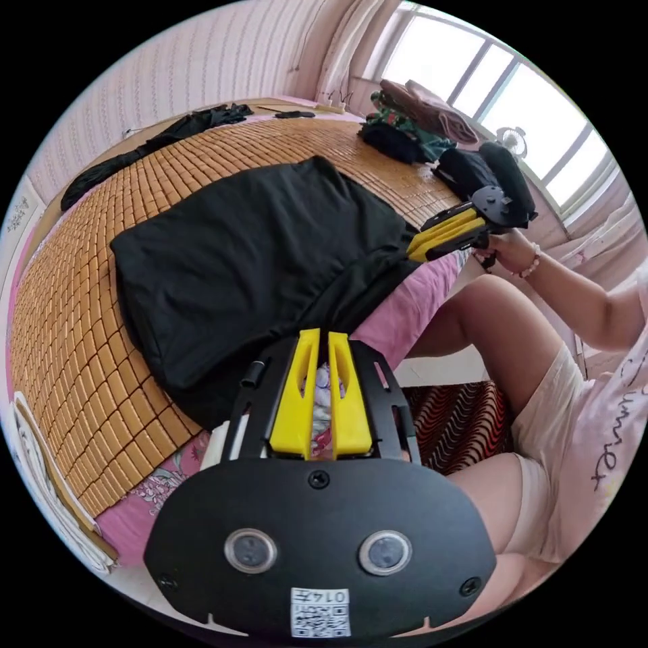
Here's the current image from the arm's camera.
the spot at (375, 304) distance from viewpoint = 288 millimetres
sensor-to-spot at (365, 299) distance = 284 millimetres
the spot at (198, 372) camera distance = 190 millimetres
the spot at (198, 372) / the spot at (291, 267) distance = 188 millimetres
